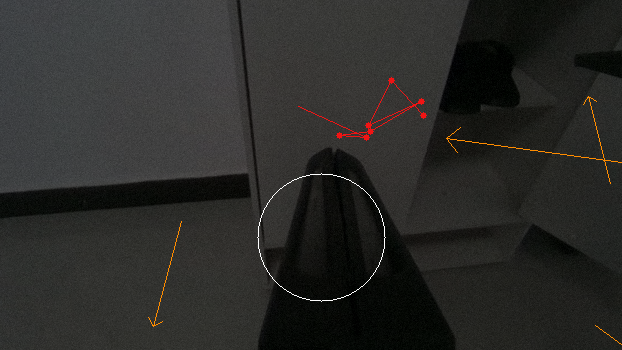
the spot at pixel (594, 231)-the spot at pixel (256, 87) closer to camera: The spot at pixel (256, 87)
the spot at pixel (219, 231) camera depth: 69 cm
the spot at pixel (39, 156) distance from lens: 62 cm
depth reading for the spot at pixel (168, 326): 57 cm
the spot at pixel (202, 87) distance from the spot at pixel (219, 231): 27 cm
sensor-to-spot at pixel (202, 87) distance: 60 cm
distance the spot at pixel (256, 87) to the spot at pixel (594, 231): 47 cm
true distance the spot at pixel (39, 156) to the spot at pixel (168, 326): 38 cm
